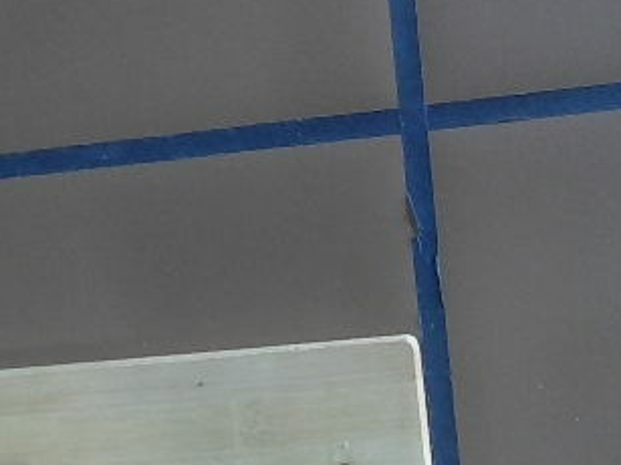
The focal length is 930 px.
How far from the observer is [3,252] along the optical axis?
389 millimetres

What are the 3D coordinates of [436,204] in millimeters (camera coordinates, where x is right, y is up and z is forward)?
(48, 11, 350)

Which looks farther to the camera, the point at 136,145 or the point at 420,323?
the point at 136,145

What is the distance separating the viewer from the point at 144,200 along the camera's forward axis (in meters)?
0.376

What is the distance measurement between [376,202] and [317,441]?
9.2cm

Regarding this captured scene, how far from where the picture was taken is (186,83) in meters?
0.372

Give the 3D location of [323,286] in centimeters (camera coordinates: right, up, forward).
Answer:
(0.5, -2.1, 36.0)

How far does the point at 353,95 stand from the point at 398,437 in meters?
0.130

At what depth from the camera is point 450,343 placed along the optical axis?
0.349 m

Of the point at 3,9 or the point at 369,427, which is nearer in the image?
the point at 369,427

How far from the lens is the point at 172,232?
373 mm

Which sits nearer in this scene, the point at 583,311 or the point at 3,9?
the point at 583,311

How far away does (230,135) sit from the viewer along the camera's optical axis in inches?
14.49

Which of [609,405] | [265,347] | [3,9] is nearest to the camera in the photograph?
[609,405]

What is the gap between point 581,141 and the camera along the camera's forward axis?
0.338 m

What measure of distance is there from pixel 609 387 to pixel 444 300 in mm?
69

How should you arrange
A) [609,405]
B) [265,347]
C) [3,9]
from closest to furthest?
[609,405] < [265,347] < [3,9]

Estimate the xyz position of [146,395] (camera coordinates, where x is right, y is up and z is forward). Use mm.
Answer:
(-61, -61, 363)

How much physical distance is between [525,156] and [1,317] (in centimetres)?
21.6

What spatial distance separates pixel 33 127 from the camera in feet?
1.266

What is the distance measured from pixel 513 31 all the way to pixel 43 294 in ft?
0.692

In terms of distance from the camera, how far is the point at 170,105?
37.3cm

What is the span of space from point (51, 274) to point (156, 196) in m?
0.053
